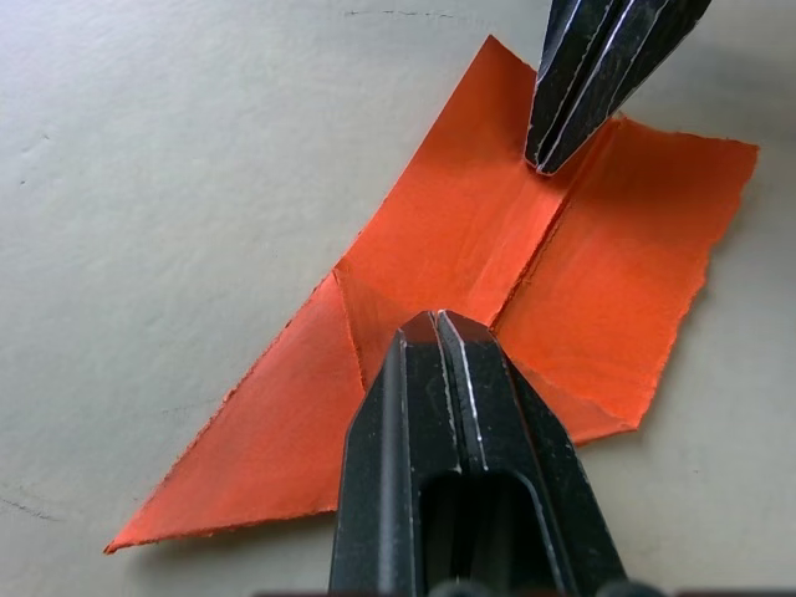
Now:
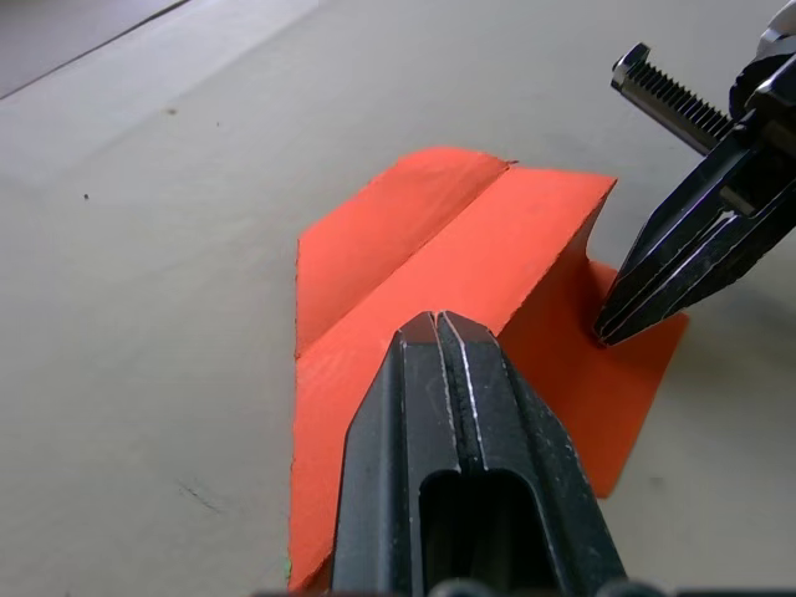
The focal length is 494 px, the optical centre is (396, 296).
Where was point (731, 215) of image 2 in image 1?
out of view
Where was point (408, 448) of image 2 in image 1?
on the gripper
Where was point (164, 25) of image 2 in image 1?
out of view
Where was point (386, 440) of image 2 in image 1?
on the gripper
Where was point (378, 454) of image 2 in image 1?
on the gripper
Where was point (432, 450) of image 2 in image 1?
on the gripper
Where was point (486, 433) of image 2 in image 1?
on the gripper
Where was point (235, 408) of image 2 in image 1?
[49, 370]
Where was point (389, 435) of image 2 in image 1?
on the gripper
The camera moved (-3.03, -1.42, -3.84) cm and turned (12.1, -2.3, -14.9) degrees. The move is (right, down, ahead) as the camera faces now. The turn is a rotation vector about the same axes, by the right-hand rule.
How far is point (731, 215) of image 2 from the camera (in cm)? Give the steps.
Same point in image 1: out of view, so can't triangulate
Depth ≈ 14.5 cm
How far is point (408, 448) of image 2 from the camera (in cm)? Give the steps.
Same point in image 1: it moves with the camera, so can't triangulate
Depth ≈ 6.0 cm
